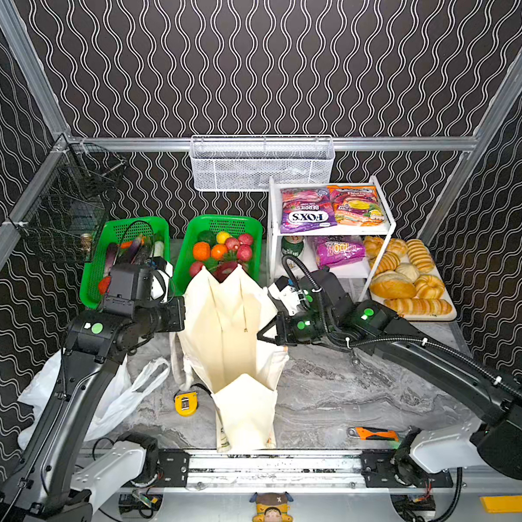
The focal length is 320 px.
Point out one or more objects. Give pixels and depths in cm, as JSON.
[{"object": "purple Fox's candy bag", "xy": [300, 209], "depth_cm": 79.4}, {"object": "white wire basket", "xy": [231, 162], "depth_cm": 103.7}, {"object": "yellow tape measure", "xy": [186, 403], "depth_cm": 83.9}, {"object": "orange utility knife", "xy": [364, 433], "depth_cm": 80.4}, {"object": "metal base rail", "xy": [191, 471], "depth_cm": 77.1}, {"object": "white bread tray", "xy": [449, 317], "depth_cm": 101.3}]
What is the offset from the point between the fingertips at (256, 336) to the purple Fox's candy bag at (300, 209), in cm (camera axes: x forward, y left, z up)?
7.5, -11.0, 29.8
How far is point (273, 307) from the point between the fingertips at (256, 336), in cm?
7.5
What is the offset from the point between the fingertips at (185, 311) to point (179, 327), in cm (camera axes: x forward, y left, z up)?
-10.7, -1.0, -2.0
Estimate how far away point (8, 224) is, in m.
0.70
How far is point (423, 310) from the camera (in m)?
1.01
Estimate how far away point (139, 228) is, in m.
1.19
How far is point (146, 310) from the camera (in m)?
0.57
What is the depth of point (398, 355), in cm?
50.1
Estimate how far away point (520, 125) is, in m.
0.82
